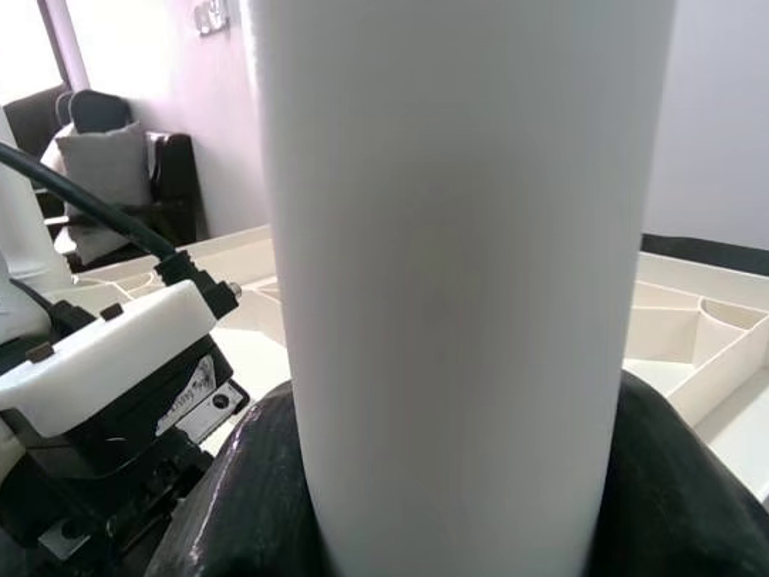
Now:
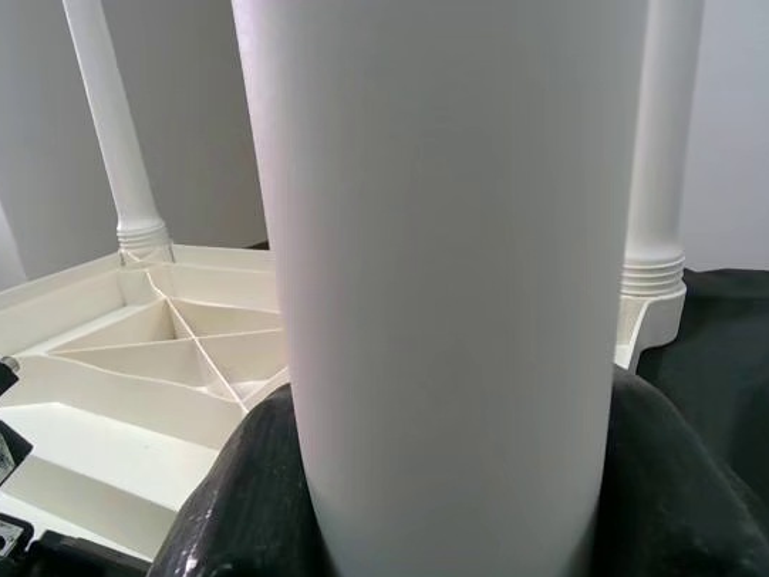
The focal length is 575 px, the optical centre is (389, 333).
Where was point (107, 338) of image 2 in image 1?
hidden
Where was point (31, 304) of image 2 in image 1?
[262, 245]
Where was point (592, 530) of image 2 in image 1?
on the gripper
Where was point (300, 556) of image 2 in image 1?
on the gripper
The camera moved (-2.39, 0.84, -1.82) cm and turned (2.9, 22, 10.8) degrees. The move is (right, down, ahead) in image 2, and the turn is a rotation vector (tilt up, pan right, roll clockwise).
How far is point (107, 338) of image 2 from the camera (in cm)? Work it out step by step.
Match in image 1: hidden, so can't triangulate
Depth by eye ≈ 38.5 cm
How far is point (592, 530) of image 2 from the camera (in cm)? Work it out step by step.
Match in image 1: it moves with the camera, so can't triangulate
Depth by eye ≈ 6.3 cm
